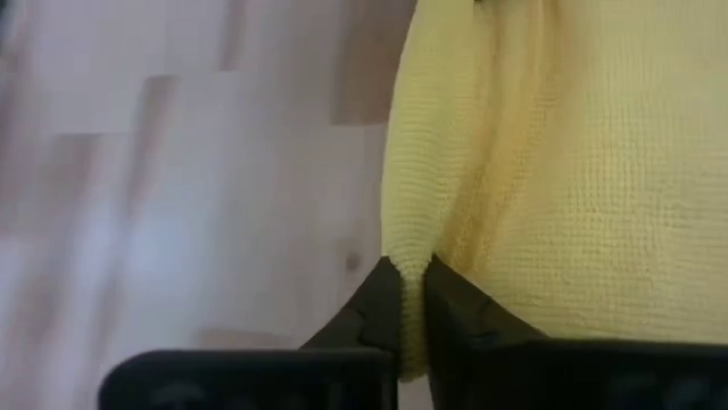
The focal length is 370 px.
[INFO] closer one (the spot at pixel (145, 73), the spot at pixel (389, 157)): spot at pixel (389, 157)
[INFO] the spot at pixel (223, 235) depth value (mm): 119
[INFO] farther target (the spot at pixel (412, 286), the spot at pixel (274, 30)): spot at pixel (274, 30)
[INFO] the spot at pixel (50, 178) camera range (mm): 137
[INFO] the spot at pixel (493, 280) z distance from camera (mm): 96
[INFO] real distance the spot at pixel (493, 280) to the spot at pixel (145, 73) (mm): 143
